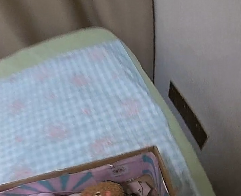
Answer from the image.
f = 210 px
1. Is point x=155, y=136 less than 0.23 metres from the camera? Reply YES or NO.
NO
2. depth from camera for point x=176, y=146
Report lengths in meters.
around 0.381 metres
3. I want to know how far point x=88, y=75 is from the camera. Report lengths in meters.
around 0.527 metres
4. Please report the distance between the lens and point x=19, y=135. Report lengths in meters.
around 0.433 metres
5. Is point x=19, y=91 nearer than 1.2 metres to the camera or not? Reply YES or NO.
YES
